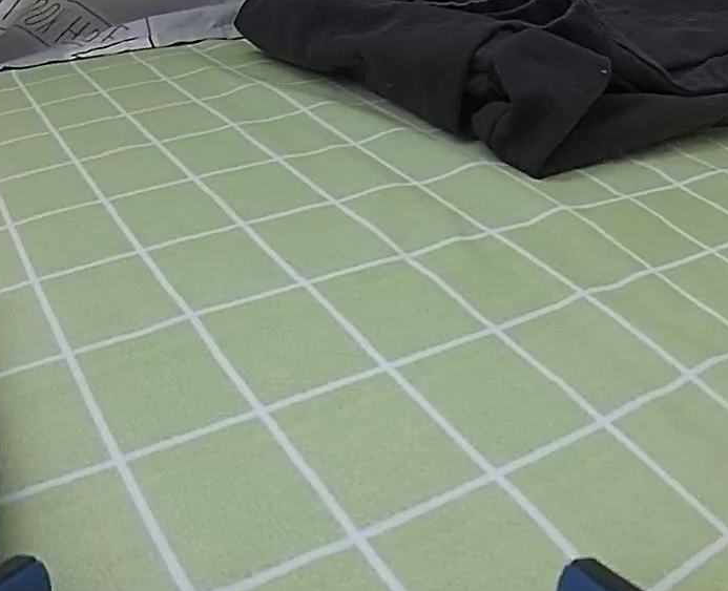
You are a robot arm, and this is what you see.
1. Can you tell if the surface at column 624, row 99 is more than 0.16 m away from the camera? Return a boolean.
True
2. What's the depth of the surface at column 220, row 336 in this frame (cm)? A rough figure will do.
About 22 cm
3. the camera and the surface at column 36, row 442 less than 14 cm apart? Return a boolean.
False
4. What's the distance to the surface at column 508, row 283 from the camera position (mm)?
About 254 mm
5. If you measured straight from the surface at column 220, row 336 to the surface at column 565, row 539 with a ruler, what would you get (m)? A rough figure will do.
About 0.11 m
